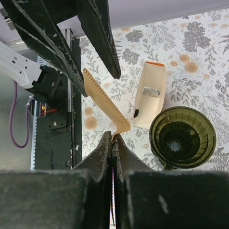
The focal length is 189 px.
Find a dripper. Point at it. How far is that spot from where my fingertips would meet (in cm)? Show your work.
Where the fingertips would meet: at (111, 136), depth ≈ 14.9 cm
Dripper: at (182, 138), depth ≈ 37.2 cm
Ahead = object depth - fingertip depth = 37.2 - 14.9 = 22.3 cm
Right of the fingertips ≈ 13.6 cm
Down from the fingertips ≈ 2.9 cm
Straight-line distance = √(ahead² + right² + down²) = √(22.3² + 13.6² + 2.9²) = 26.3 cm
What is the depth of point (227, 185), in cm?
3.2
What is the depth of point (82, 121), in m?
0.583
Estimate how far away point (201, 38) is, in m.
0.620
